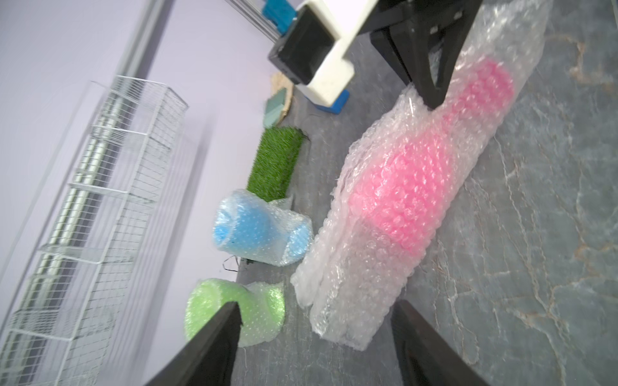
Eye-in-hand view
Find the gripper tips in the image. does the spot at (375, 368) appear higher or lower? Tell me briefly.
The spot at (375, 368) is lower in the image.

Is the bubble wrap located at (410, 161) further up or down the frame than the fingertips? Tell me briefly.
In the frame, the bubble wrap located at (410, 161) appears further up.

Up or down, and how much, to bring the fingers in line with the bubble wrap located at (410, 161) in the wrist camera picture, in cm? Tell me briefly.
Roughly 3.1cm up.

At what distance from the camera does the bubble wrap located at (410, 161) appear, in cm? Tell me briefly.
Depth: 16.9cm.

